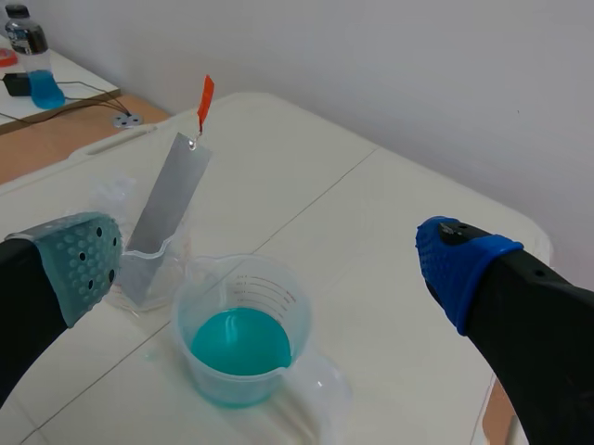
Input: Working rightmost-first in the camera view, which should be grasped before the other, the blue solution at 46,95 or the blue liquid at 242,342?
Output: the blue liquid
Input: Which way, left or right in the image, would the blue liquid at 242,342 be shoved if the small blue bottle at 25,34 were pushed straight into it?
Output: right
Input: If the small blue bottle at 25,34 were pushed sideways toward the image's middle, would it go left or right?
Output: right
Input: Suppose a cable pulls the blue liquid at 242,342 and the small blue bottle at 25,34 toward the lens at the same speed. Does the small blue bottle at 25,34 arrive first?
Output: no
